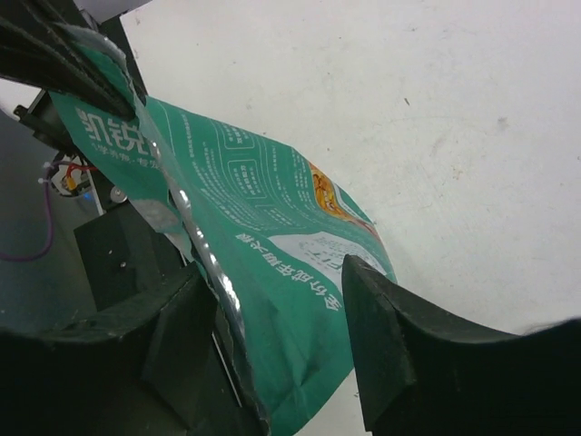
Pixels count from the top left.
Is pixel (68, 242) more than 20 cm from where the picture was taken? Yep.
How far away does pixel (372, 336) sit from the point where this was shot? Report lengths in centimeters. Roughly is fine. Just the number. 10
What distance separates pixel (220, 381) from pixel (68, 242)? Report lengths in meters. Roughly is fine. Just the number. 0.31
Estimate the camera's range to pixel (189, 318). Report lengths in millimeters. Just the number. 102
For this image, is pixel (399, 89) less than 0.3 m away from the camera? Nope.
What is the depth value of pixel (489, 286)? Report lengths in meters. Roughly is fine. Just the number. 0.43
